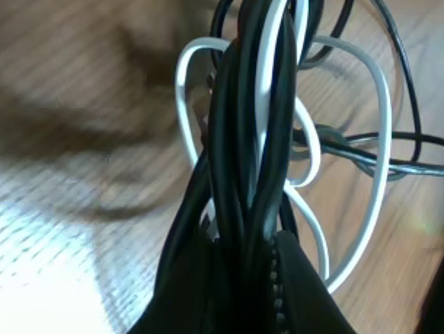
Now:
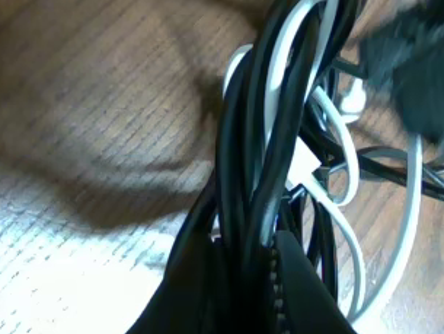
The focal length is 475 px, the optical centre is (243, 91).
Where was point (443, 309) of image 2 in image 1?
hidden
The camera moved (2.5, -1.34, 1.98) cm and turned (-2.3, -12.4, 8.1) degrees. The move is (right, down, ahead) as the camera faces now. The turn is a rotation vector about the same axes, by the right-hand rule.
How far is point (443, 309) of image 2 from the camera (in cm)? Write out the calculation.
In image 1: hidden, so can't triangulate
Estimated depth ≈ 25.4 cm
